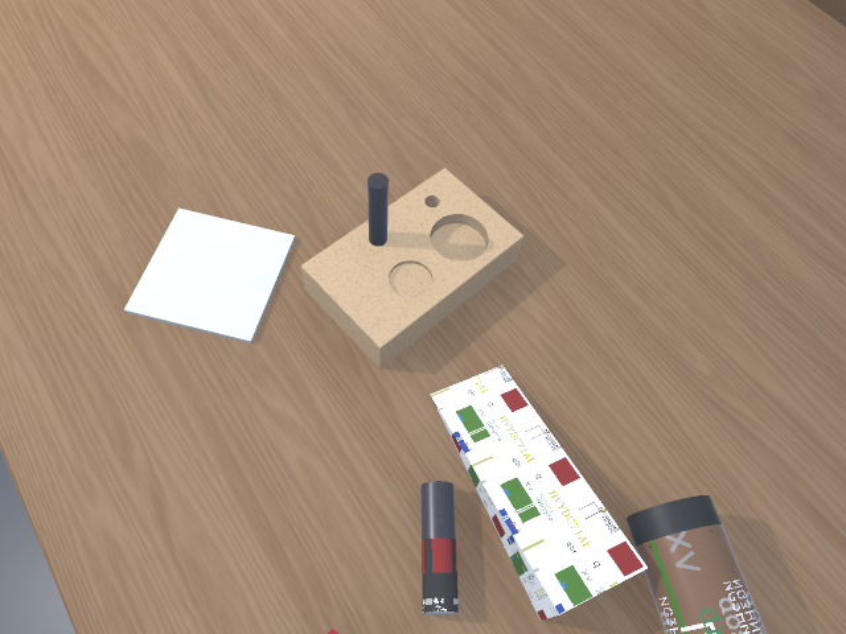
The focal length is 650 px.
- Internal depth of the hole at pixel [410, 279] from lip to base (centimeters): 0.3
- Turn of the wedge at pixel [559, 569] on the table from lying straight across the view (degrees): 65
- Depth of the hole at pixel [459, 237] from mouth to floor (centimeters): 1.0
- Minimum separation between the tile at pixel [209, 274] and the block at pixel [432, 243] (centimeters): 1.9
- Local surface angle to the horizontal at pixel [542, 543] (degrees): 16
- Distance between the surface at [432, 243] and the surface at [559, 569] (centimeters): 21.2
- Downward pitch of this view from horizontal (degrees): 61
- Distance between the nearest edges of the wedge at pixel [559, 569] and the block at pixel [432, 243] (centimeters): 3.3
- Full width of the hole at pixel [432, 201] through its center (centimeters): 1.0
